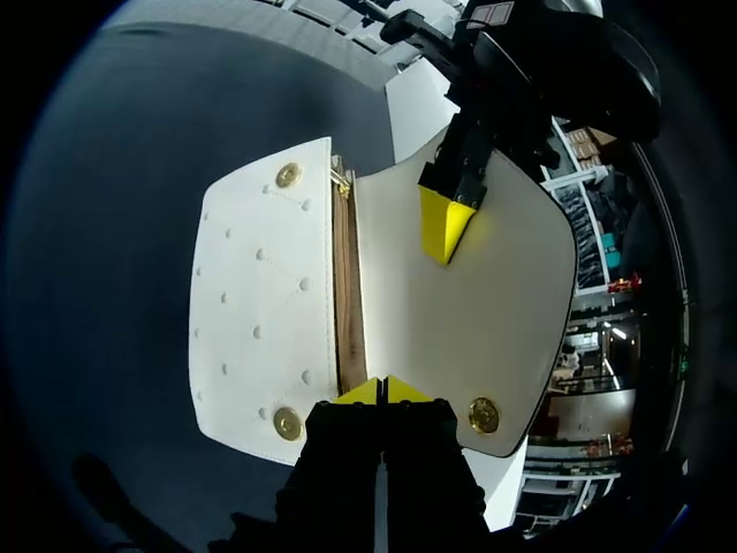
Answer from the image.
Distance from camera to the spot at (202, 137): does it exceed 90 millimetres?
yep
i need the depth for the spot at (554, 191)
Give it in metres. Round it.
~1.98 metres
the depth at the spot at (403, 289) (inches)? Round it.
~6 inches
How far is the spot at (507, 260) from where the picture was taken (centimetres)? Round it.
~10 centimetres
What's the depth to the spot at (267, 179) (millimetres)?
~146 millimetres
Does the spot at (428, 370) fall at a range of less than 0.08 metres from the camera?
nope
